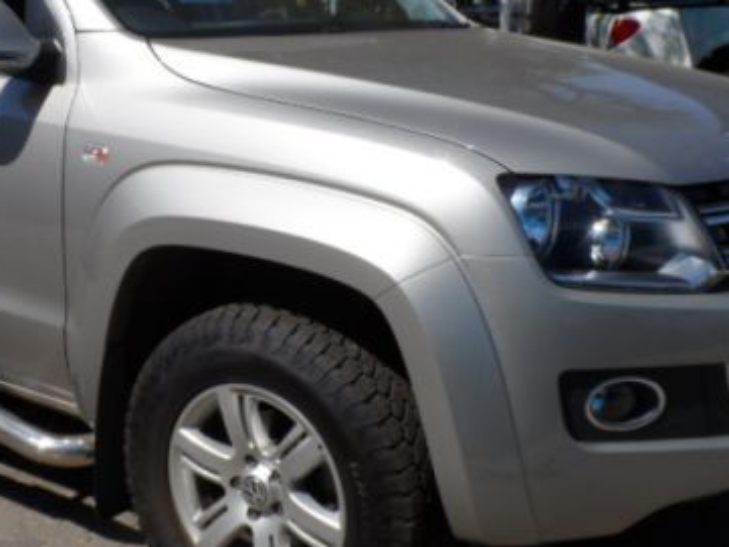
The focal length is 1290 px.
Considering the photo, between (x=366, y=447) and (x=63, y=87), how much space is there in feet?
3.97

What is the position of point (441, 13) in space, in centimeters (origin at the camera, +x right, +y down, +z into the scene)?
(26, -89, 442)

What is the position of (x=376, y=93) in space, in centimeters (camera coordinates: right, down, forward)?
(3, -41, 293)

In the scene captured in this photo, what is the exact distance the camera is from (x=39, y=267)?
3.23 m

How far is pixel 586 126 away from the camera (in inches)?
112

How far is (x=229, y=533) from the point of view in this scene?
3047 mm

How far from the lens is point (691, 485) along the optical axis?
9.01 ft

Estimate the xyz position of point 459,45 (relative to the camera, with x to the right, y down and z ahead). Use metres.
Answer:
(0.27, -0.66, 3.76)

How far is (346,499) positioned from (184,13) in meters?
1.45

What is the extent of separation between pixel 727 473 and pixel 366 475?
2.44 feet

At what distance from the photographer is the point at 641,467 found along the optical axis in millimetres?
2686

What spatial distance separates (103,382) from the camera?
3180 millimetres

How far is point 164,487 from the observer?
311 cm

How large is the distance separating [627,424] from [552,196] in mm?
483

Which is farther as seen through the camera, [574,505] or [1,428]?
[1,428]

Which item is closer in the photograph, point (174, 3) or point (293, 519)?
point (293, 519)

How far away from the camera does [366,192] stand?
266 cm

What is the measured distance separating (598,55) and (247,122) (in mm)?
1426

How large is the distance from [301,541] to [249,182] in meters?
0.83

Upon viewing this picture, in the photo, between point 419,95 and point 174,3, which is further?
point 174,3

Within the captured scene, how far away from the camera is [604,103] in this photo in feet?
10.1
